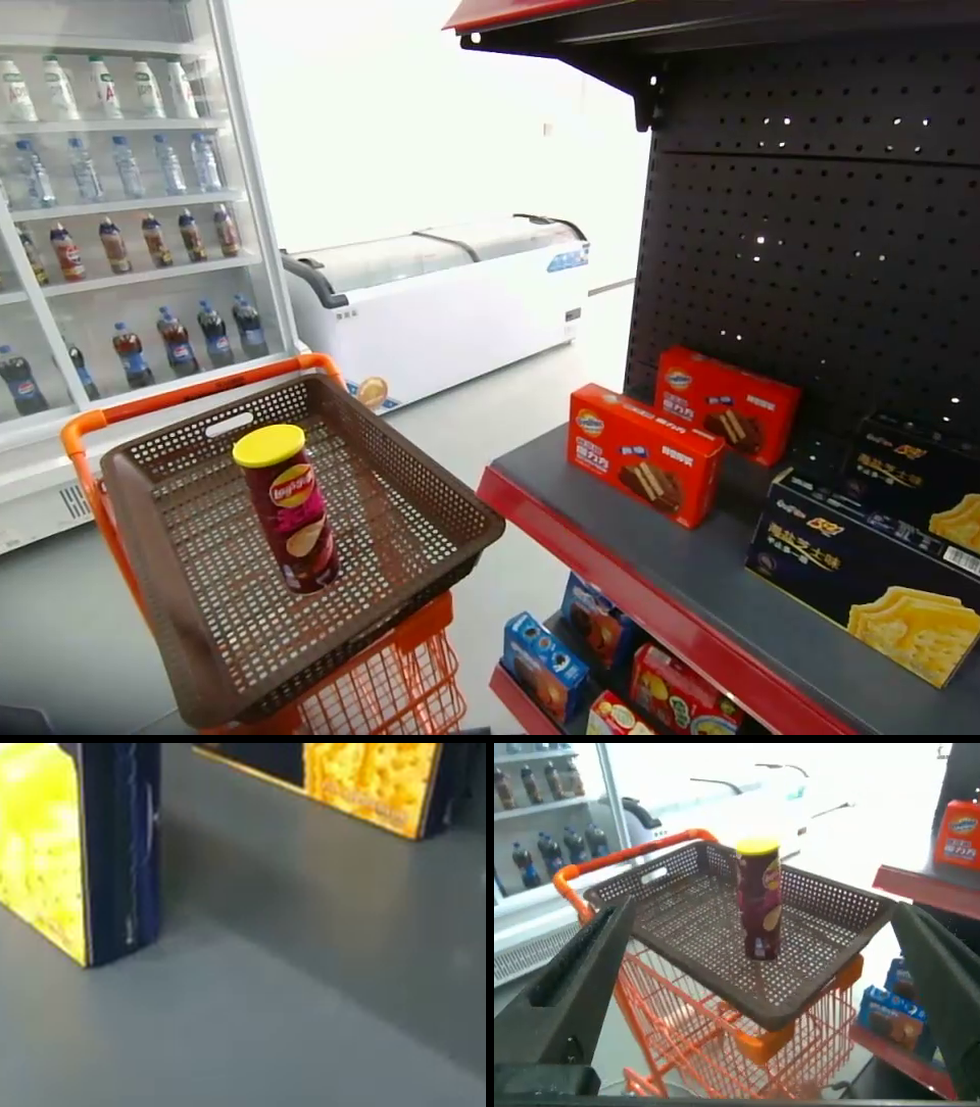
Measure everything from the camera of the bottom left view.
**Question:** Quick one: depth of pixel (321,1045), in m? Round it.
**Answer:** 0.34 metres

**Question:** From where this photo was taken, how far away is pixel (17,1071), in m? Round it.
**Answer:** 0.31 metres

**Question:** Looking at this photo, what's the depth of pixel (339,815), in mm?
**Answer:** 510 millimetres

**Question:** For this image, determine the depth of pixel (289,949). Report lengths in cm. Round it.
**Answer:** 39 centimetres

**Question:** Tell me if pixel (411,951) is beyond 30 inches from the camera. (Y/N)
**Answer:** N

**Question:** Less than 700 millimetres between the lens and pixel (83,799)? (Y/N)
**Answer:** Y

